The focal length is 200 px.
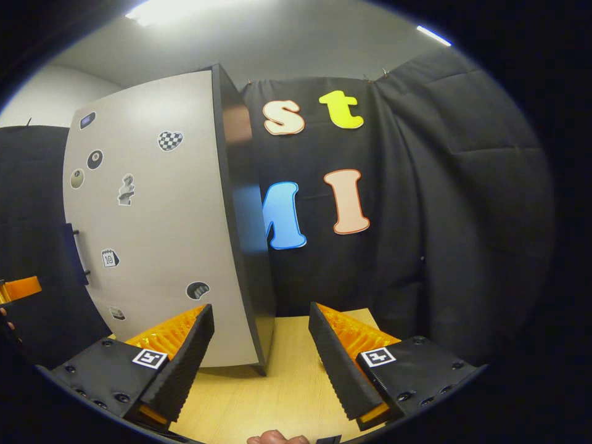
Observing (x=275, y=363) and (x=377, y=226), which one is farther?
(x=377, y=226)

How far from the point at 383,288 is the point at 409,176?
60.3 cm

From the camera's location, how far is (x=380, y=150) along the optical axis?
0.847 meters

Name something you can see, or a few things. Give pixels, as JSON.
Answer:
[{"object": "cabinet", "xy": [240, 246]}, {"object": "wooden table", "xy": [290, 382]}]

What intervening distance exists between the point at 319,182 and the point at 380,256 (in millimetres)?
469

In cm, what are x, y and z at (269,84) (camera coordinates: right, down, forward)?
(-9.6, -82.4, 80.0)

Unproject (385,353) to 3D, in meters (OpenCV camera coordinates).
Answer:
(0.048, 0.070, 0.069)

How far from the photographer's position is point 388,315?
829 millimetres

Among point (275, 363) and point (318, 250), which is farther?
point (318, 250)

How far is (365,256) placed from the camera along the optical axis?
0.876 meters

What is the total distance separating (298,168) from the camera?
0.843 m

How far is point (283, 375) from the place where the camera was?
0.437 m

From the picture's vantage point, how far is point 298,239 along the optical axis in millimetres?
851

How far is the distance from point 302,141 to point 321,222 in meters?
0.423

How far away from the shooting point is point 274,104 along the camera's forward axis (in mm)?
812

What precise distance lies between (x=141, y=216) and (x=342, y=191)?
77.2 cm

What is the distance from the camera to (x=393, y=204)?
0.826 metres
